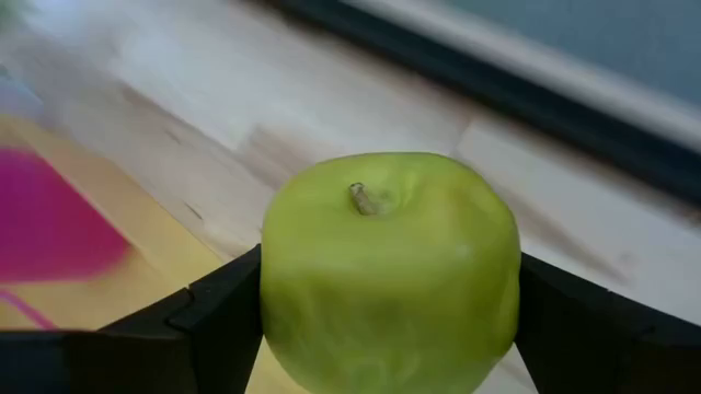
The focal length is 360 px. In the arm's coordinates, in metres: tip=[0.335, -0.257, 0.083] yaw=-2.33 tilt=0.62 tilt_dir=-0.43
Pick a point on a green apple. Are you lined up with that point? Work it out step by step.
Green apple: at (389, 275)
Spot straight below the gripper: (385, 258)
Error right in the image ~ 0.006 m
Error up in the image ~ -0.005 m
Image right, in the arm's axes = (cos(yaw), sin(yaw)) = (cos(-2.33), sin(-2.33)) = (-0.688, -0.725)
Image up, in the arm's axes = (-sin(yaw), cos(yaw)) = (0.725, -0.688)
Move = error right * image right + error up * image up = 0.006 * (-0.688, -0.725) + (-0.005) * (0.725, -0.688) = (-0.008, -0.001) m
Goal = tip + move = (0.335, -0.257) + (-0.008, -0.001) = (0.327, -0.258) m
Distance to move = sqrt((-0.008)**2 + (-0.001)**2) = 0.008 m
Lined up (within 0.02 m)? 0.008 < 0.02, so yes
